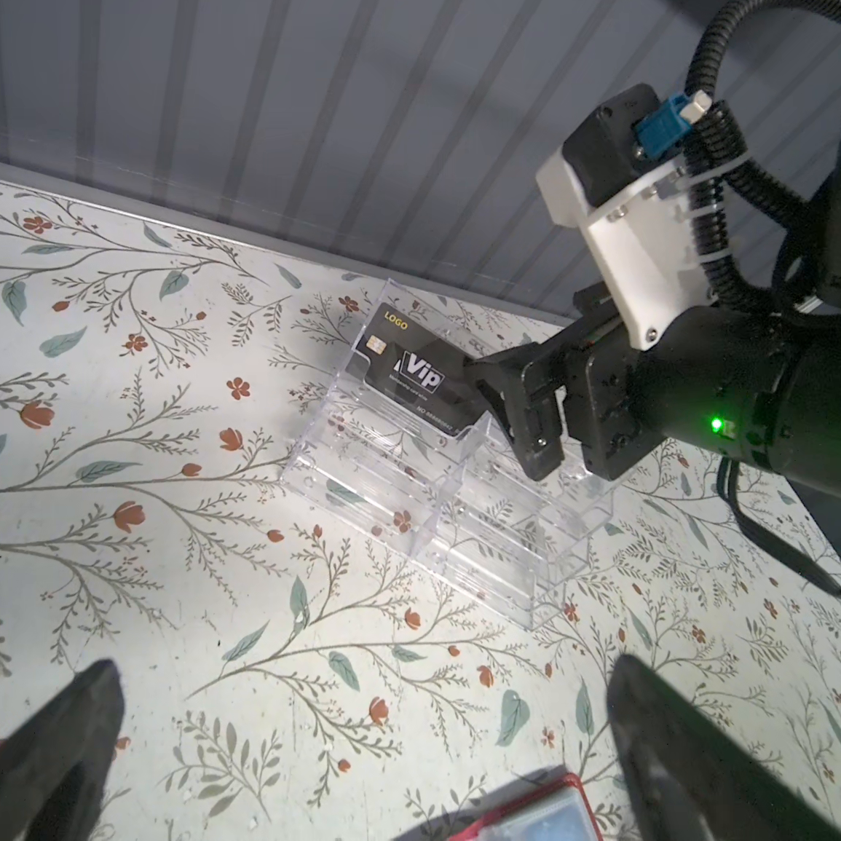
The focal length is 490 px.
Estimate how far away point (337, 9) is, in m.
0.341
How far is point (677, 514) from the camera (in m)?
0.482
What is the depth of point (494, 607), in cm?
32.9
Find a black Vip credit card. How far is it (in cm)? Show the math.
Position in the image: (417, 362)
Edge pixels: (401, 405), (444, 339)
Apparent size = √((444 - 401)² + (405 - 339)²) = 79 px
Real size ≈ 4.8 cm
Distance = focal length · real size / apparent size = 490 · 4.8 / 79 = 29.8 cm
